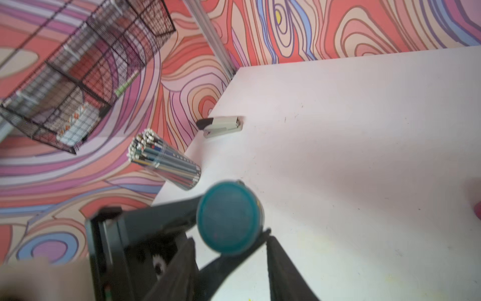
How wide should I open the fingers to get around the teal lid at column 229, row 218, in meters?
Edge to edge, the teal lid at column 229, row 218 spans 0.03 m.

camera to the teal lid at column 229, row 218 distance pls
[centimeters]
Relative to the camera, the teal lid at column 229, row 218 sits at a depth of 8 cm.

